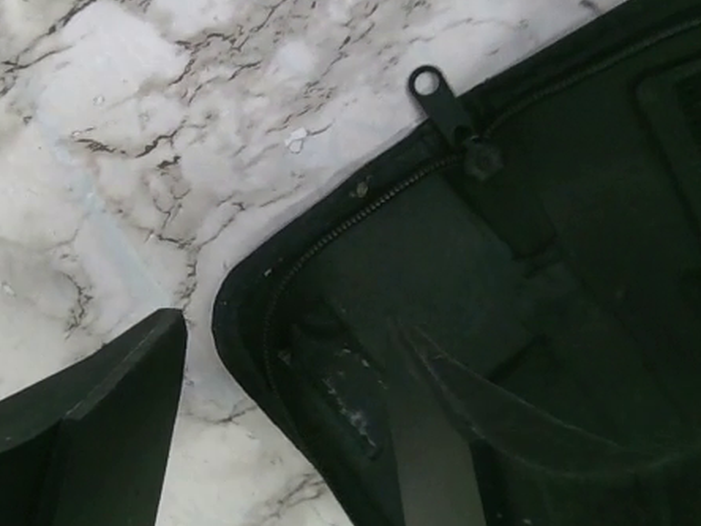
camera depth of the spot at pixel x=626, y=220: 0.186 m
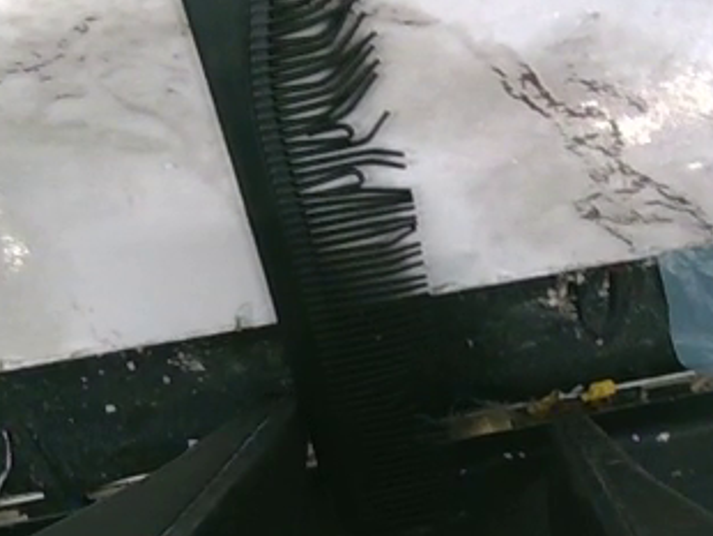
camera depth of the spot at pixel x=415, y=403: 0.145 m
